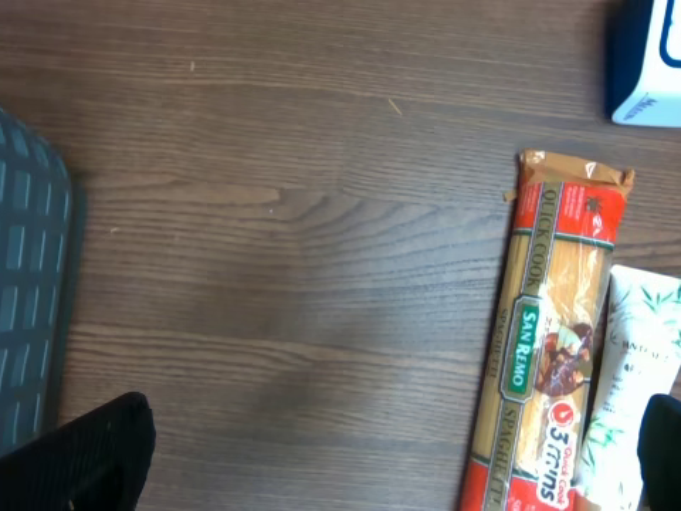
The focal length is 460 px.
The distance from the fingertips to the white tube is 13.3 in.
